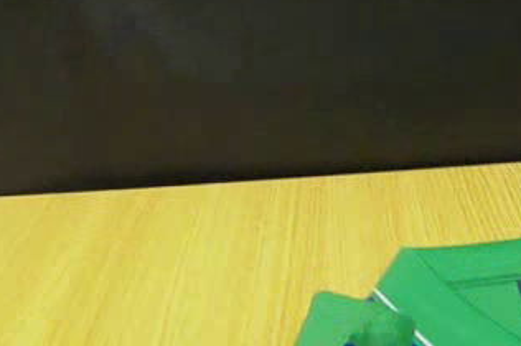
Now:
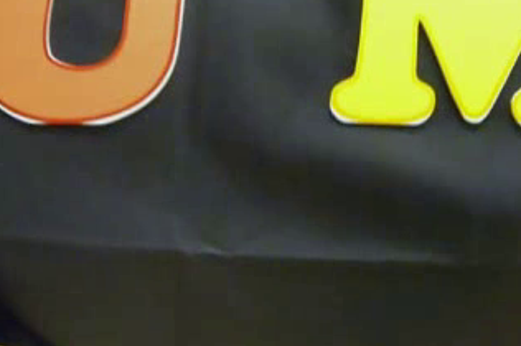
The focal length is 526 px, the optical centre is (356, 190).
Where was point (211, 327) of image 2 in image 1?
[136, 106]
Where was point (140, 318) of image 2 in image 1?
[33, 113]
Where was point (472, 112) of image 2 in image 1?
out of view
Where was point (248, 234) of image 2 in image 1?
out of view
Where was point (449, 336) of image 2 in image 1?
out of view
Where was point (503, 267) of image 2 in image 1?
out of view
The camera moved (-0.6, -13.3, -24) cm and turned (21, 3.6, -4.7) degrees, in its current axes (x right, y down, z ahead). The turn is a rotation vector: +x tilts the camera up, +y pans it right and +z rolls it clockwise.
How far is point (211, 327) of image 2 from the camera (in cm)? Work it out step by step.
Match in image 1: (136, 106)
Lens distortion: too large to triangulate
Depth: about 57.1 cm
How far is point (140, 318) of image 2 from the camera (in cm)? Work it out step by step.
Match in image 1: (33, 113)
Lens distortion: too large to triangulate
Depth: about 56.0 cm
